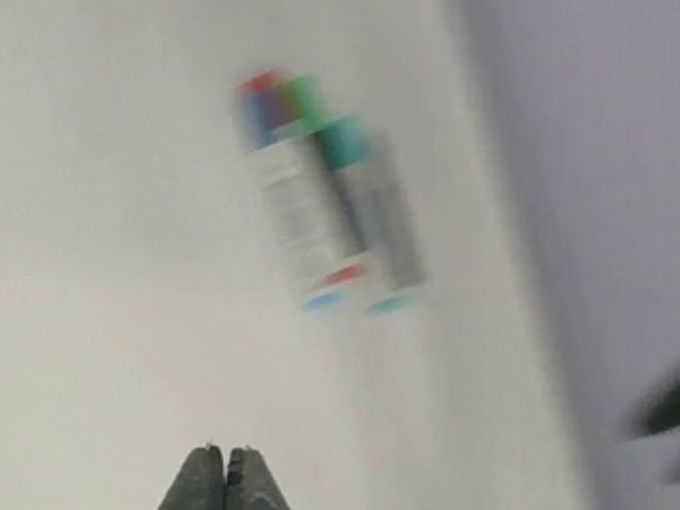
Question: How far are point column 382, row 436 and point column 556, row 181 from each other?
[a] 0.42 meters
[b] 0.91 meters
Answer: [a]

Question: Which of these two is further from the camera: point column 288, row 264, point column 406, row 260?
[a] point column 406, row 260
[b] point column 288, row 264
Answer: [a]

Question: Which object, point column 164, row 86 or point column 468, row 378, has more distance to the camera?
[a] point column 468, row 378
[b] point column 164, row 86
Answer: [a]

